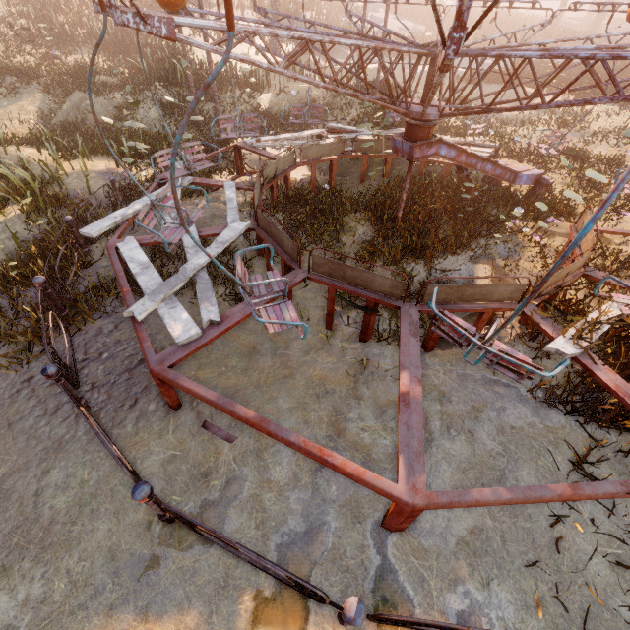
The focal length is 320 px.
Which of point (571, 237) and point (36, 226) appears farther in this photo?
point (36, 226)

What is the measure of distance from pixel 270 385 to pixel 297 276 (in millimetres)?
1795

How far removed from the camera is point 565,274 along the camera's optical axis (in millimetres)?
5055

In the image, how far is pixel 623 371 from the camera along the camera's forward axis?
480cm

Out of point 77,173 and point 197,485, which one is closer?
point 197,485

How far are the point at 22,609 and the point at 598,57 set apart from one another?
7.54m

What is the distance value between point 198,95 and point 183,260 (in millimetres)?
5043

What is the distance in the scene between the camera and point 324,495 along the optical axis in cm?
368

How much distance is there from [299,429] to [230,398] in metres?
1.16

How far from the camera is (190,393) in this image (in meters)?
3.59

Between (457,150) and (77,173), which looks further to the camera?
(77,173)

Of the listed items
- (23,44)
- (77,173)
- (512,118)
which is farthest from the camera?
(23,44)

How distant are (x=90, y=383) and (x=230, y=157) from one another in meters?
9.74

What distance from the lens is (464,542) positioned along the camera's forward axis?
133 inches

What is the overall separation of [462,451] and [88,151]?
47.2ft

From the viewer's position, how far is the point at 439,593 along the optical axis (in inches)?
122

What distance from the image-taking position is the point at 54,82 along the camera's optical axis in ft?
46.9

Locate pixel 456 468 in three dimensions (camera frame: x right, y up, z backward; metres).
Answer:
(1.75, -1.89, -3.89)

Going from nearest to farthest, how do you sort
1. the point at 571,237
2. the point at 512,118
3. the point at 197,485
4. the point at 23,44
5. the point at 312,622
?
1. the point at 312,622
2. the point at 197,485
3. the point at 571,237
4. the point at 512,118
5. the point at 23,44

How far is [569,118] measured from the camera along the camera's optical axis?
14.8 meters

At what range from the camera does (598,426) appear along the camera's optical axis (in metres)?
3.91

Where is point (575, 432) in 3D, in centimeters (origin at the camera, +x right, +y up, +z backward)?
(338, -153, -409)

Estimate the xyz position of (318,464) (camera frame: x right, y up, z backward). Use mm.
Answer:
(43, -1858, -3924)
